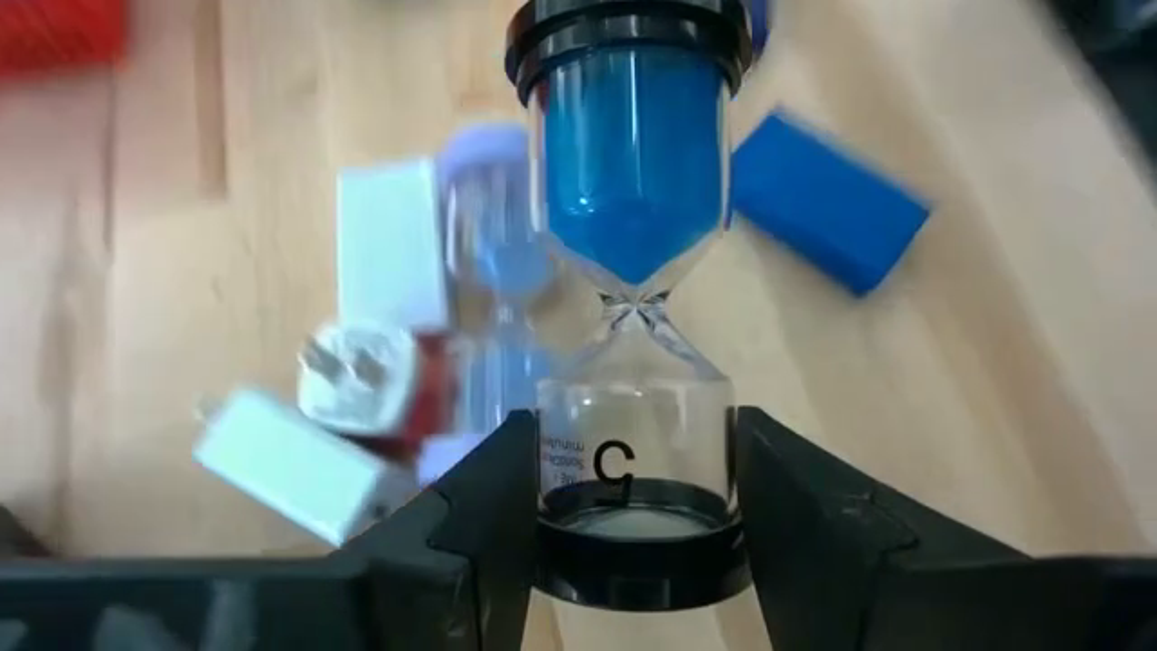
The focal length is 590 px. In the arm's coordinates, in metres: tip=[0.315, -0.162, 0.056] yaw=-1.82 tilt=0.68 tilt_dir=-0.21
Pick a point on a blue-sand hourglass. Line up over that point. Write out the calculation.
Blue-sand hourglass: pixel (633, 216)
Spot straight below the gripper: (637, 433)
Gap right in the image ≈ -0.002 m
Gap up in the image ≈ 0.029 m
Image right, in the arm's axes = (cos(yaw), sin(yaw)) = (cos(-1.82), sin(-1.82)) = (-0.247, -0.969)
Image up, in the arm's axes = (-sin(yaw), cos(yaw)) = (0.969, -0.247)
Move = gap right × image right + gap up × image up = -0.002 × (-0.247, -0.969) + 0.029 × (0.969, -0.247) = (0.029, -0.005) m
Goal = tip + move = (0.315, -0.162) + (0.029, -0.005) = (0.344, -0.167) m
Distance to move = √(0.029² + (-0.005)²) = 0.029 m
Lined up before the move (within 0.02 m)? 0.029 ≥ 0.02, so no
